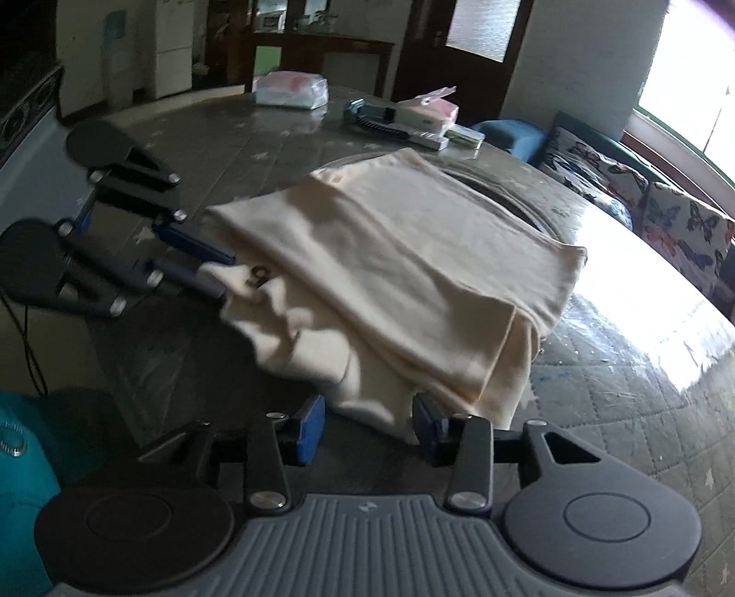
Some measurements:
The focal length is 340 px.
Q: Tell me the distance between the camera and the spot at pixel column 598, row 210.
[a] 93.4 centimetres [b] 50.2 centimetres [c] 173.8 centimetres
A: b
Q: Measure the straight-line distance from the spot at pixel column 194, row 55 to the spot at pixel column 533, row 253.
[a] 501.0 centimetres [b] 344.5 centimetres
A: a
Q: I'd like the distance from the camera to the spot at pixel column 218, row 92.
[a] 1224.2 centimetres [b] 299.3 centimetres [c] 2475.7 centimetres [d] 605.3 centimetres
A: b
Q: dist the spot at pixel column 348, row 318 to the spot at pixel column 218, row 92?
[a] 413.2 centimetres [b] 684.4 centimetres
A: a
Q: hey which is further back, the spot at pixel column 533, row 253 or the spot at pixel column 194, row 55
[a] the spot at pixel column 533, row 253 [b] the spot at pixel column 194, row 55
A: b
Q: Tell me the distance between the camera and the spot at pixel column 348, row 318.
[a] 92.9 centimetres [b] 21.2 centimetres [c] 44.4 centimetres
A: b
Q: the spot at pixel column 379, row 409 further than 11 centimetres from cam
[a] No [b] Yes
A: b
